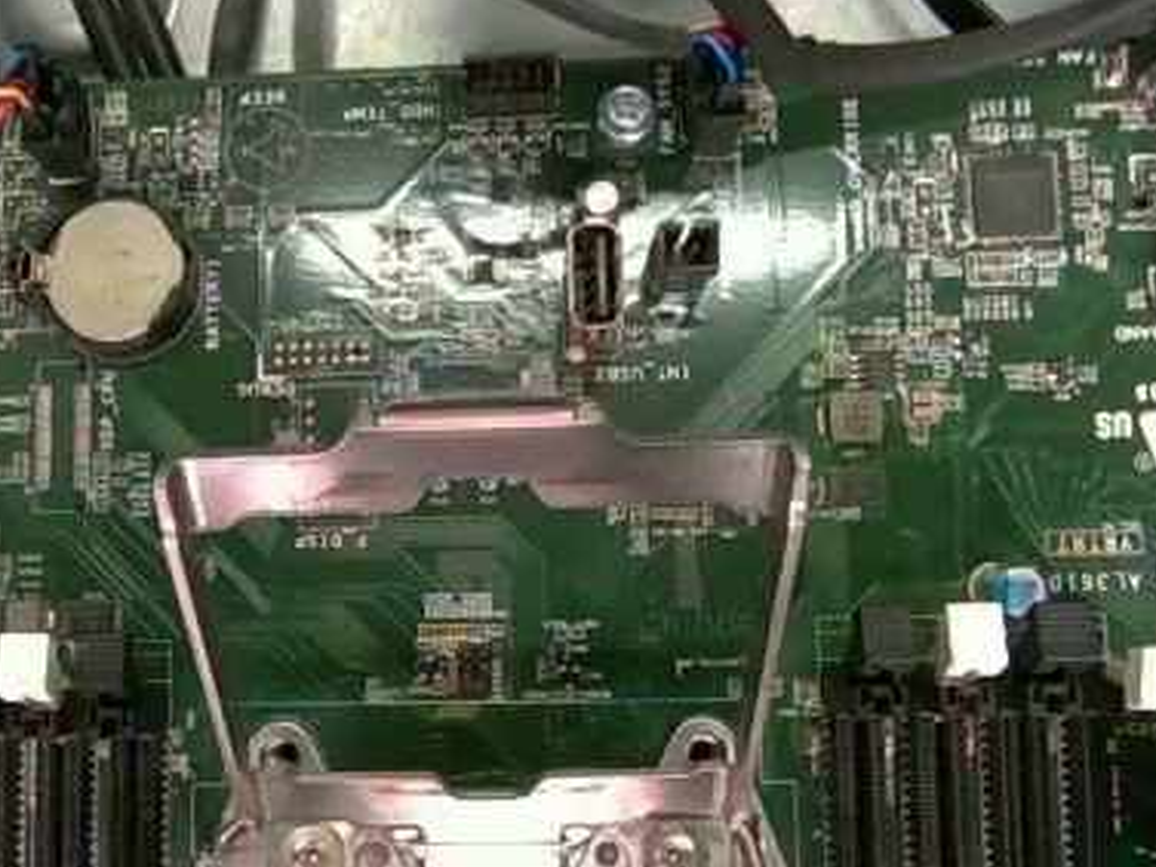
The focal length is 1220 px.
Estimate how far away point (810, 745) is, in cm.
15.8
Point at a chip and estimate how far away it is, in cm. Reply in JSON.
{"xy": [1016, 189], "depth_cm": 16.4}
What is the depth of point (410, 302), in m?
0.169
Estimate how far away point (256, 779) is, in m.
0.161
